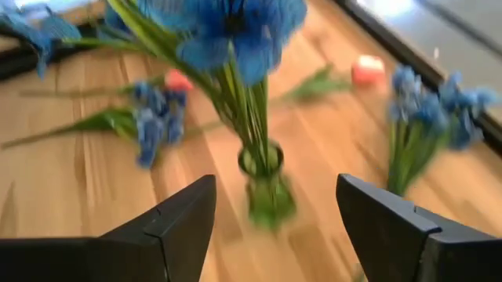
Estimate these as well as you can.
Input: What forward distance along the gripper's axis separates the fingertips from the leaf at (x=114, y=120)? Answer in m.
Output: Approximately 0.257 meters.
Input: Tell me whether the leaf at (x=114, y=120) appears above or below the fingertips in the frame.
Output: Above.
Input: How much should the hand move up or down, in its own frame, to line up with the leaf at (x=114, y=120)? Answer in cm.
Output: 4.4 centimeters down.
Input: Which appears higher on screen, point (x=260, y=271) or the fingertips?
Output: The fingertips.
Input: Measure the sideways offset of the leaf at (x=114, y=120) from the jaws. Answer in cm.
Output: 21.7 centimeters to the left.
